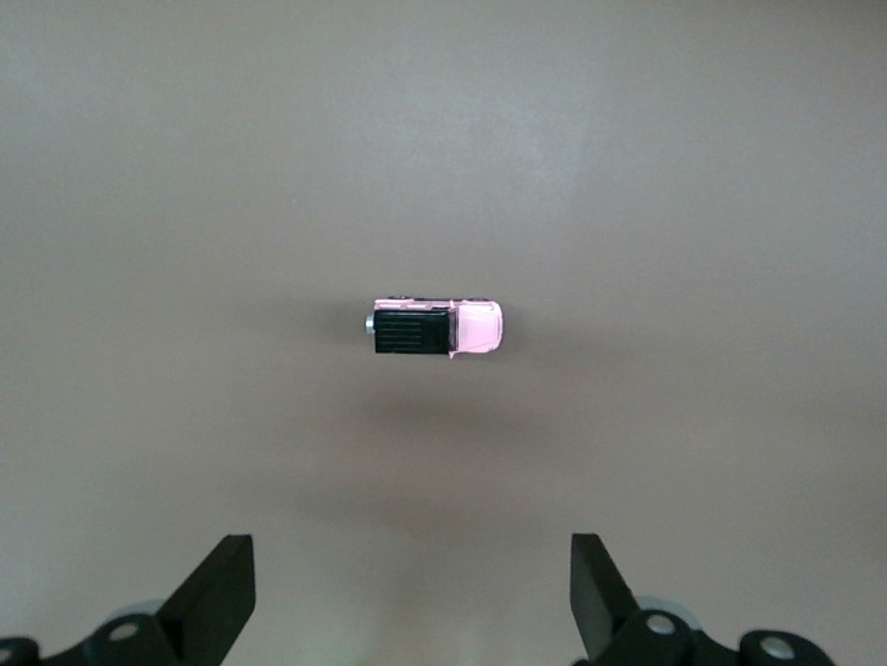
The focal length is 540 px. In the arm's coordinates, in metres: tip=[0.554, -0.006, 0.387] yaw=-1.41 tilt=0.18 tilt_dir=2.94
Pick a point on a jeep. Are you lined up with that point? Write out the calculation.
Jeep: pixel (440, 328)
Where the gripper would land: (460, 305)
Offset right in the image: about -0.019 m
Offset up in the image: about -0.018 m
Image right, in the arm's axes = (cos(yaw), sin(yaw)) = (cos(-1.41), sin(-1.41)) = (0.160, -0.987)
Image up, in the arm's axes = (-sin(yaw), cos(yaw)) = (0.987, 0.160)
Move = offset right * image right + offset up * image up = -0.019 * (0.160, -0.987) + (-0.018) * (0.987, 0.160) = (-0.021, 0.016) m
New position = tip + move = (0.554, -0.006) + (-0.021, 0.016) = (0.533, 0.010) m
Length of the move = sqrt((-0.021)^2 + 0.016^2) = 0.026 m
Lined up (within 0.02 m)? 0.026 >= 0.02, so no
